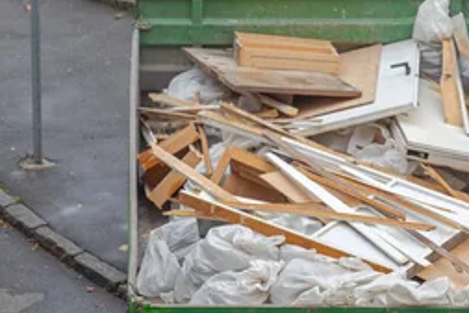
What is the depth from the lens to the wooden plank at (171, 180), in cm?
1526.9
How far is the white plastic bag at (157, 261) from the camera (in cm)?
1380.6
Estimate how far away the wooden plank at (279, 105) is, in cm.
1618.2
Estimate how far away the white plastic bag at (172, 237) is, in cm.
1424.8
